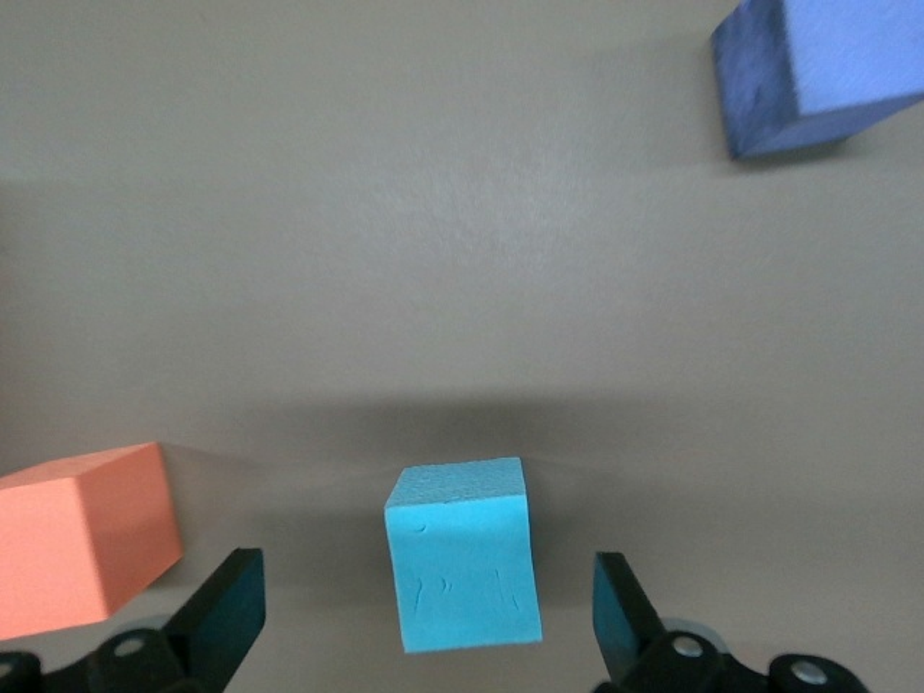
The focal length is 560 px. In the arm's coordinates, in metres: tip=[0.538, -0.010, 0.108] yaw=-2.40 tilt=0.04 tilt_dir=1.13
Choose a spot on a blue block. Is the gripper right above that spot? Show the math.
Blue block: pixel (456, 519)
Spot straight below the gripper: (447, 486)
Error right in the image ~ 0.003 m
Error up in the image ~ -0.010 m
Image right, in the arm's axes = (cos(yaw), sin(yaw)) = (cos(-2.40), sin(-2.40)) = (-0.737, -0.675)
Image up, in the arm's axes = (-sin(yaw), cos(yaw)) = (0.675, -0.737)
Move = error right * image right + error up * image up = 0.003 * (-0.737, -0.675) + (-0.010) * (0.675, -0.737) = (-0.009, 0.005) m
Target = tip + move = (0.538, -0.010) + (-0.009, 0.005) = (0.529, -0.005) m
Distance to move = sqrt((-0.009)**2 + 0.005**2) = 0.010 m
Lined up (within 0.02 m)? 0.010 < 0.02, so yes
